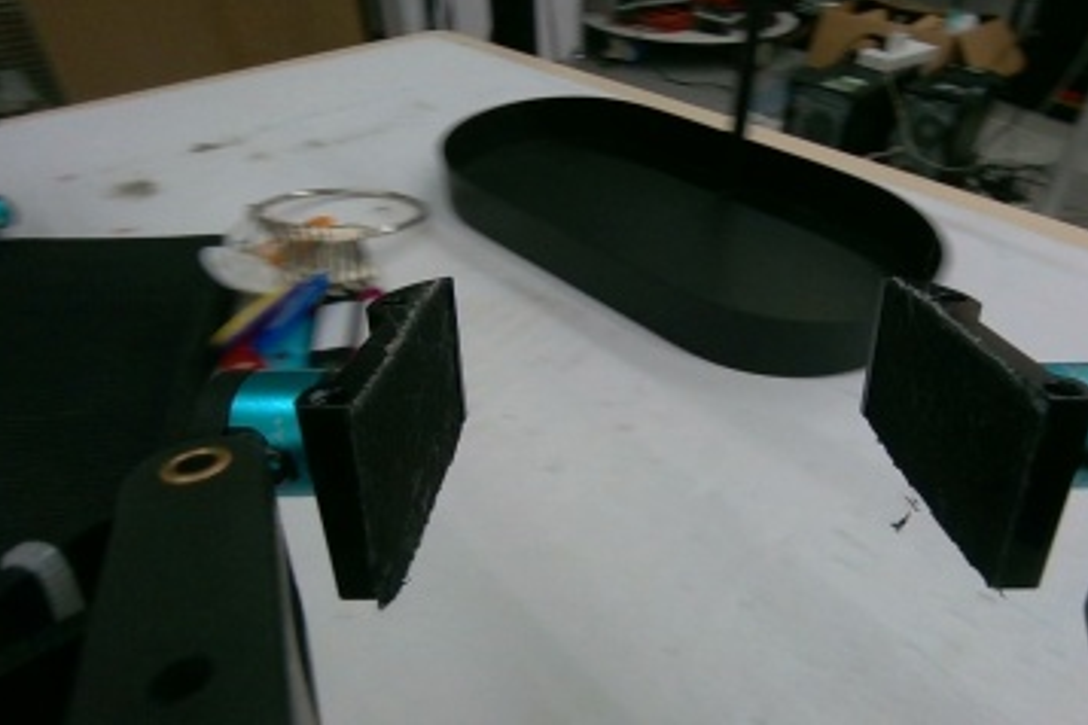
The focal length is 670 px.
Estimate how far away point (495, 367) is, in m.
0.279
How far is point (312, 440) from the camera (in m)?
0.072
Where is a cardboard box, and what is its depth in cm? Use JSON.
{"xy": [985, 41], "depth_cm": 225.2}
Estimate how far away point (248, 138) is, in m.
0.464
